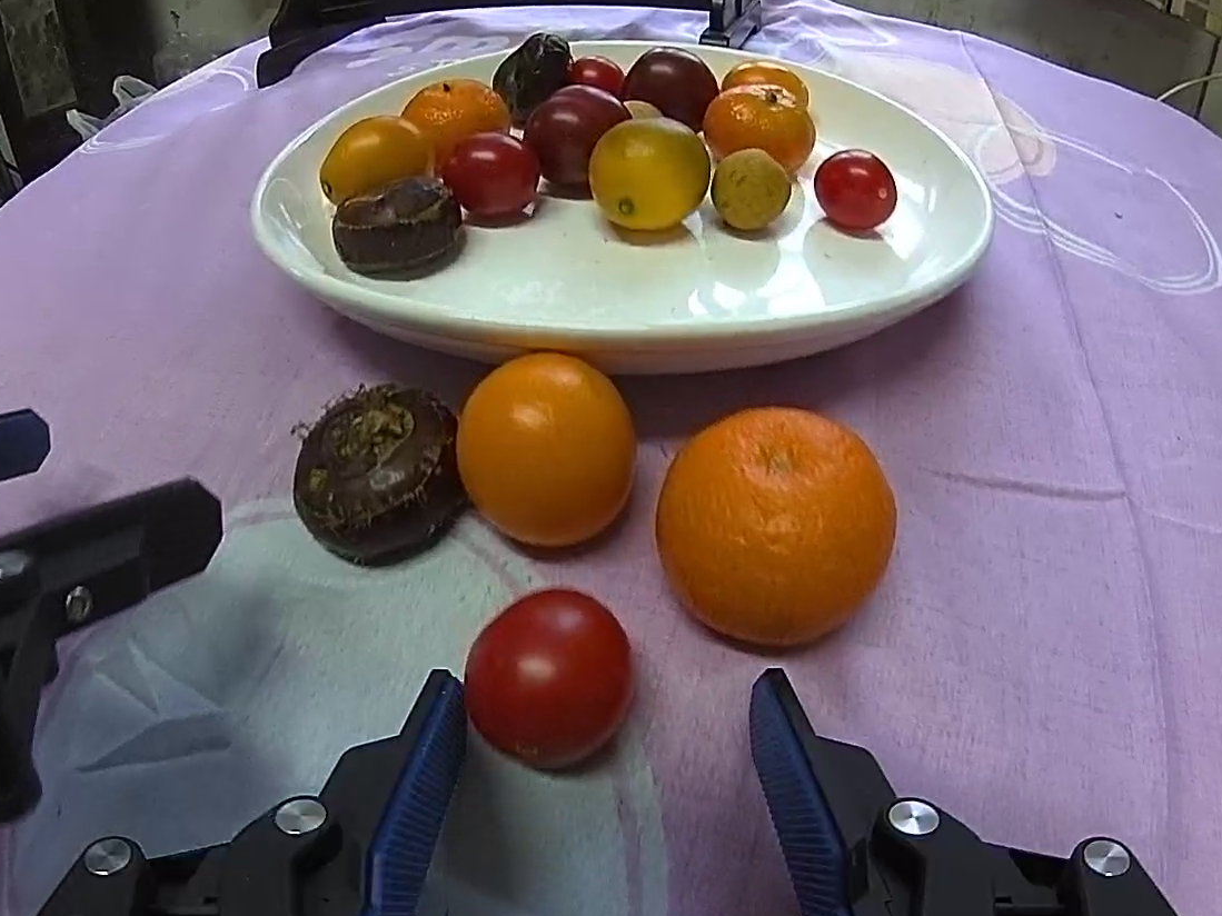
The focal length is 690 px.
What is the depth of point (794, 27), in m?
0.385
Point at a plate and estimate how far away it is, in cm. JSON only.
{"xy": [702, 299], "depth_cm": 18.9}
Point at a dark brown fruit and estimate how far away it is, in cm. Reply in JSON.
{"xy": [374, 490], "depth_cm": 13.7}
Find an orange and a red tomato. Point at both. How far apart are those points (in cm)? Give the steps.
Orange: at (775, 510), depth ≈ 11.4 cm
Red tomato: at (547, 676), depth ≈ 10.8 cm
Offset in the image plane ≈ 4.7 cm
Depth offset = 11.4 - 10.8 = 0.6 cm
Distance = √(offset in the image plane² + depth offset²) = √(4.7² + 0.6²) = 4.7 cm
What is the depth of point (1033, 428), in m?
0.167
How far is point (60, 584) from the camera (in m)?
0.078
